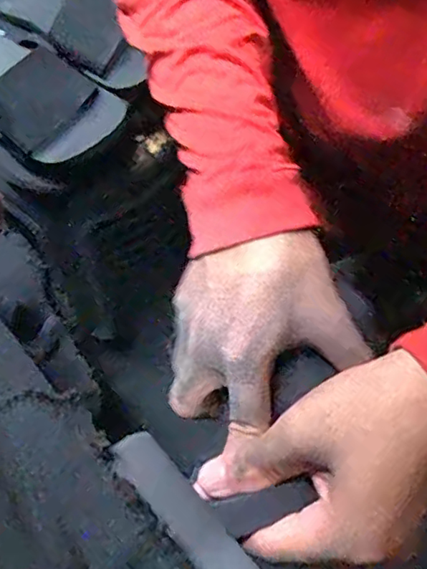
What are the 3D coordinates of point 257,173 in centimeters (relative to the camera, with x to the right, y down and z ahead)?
(2.3, -6.0, 29.9)

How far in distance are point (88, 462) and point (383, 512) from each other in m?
0.12

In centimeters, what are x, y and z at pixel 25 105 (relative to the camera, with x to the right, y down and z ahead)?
(-20.3, -19.3, 58.6)

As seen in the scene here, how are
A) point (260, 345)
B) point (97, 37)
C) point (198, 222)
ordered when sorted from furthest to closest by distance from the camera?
1. point (97, 37)
2. point (198, 222)
3. point (260, 345)

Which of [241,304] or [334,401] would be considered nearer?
[334,401]

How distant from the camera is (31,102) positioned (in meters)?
0.59

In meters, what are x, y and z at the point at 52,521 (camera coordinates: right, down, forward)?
(-0.051, 0.073, 0.182)

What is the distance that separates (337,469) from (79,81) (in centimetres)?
50.6

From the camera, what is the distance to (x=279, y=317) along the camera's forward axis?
0.29 m

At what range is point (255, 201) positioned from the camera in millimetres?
298

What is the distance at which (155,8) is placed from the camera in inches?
12.85

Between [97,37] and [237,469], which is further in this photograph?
[97,37]

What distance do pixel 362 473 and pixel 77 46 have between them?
532mm

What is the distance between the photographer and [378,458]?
0.24 m

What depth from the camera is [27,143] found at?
59.1 cm

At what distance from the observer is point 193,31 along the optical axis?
0.32 meters

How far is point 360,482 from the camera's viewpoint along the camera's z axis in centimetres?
24.0

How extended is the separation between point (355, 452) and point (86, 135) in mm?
492

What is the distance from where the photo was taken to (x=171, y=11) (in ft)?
1.06

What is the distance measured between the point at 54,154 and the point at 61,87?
74 millimetres

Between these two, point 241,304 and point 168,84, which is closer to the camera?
point 241,304

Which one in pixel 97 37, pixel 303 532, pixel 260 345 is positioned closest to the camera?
pixel 303 532

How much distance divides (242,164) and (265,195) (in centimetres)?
2.1
